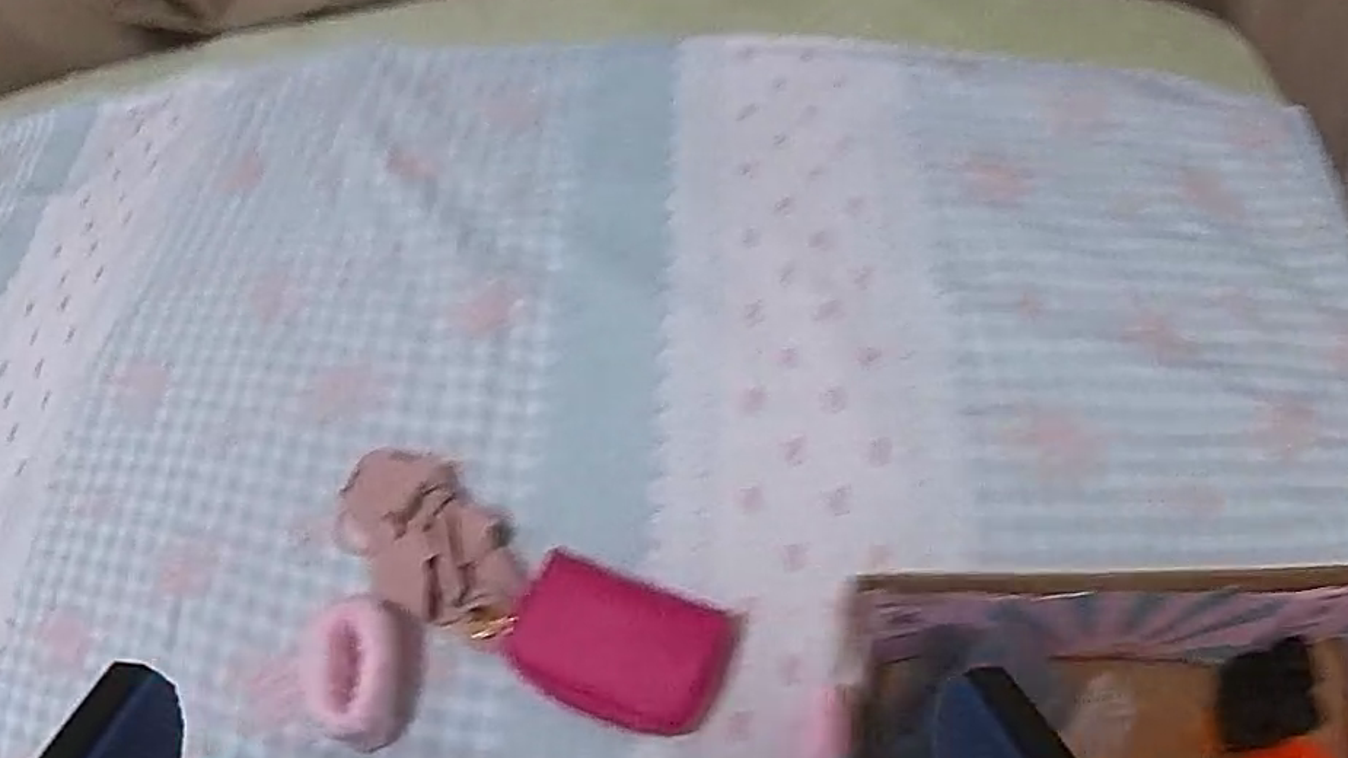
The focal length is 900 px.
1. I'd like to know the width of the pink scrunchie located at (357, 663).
approximately 0.056m
